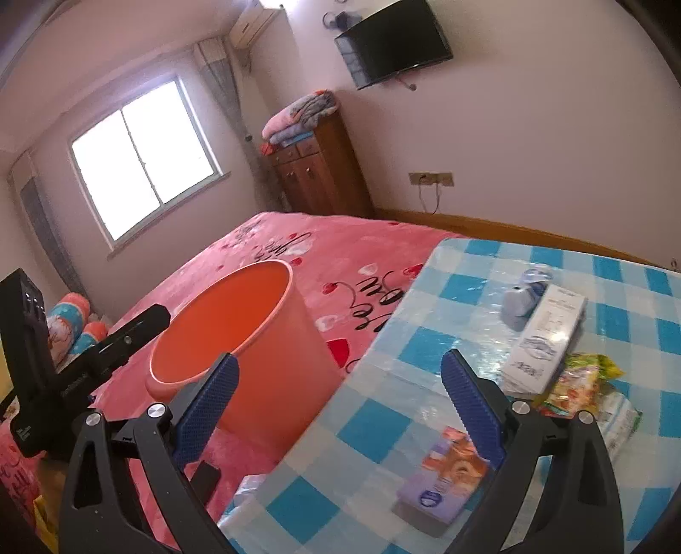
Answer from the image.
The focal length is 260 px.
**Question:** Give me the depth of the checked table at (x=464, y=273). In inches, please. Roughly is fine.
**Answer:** 14 inches

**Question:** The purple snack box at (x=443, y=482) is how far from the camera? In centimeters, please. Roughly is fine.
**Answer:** 14 centimeters

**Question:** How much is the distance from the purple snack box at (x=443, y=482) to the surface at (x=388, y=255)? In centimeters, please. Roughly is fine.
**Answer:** 57 centimeters

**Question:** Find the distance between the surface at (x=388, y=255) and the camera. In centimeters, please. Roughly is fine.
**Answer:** 67 centimeters

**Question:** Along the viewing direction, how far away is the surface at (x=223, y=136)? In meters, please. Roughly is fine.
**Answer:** 2.19 meters

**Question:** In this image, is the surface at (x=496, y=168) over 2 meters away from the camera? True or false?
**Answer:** false

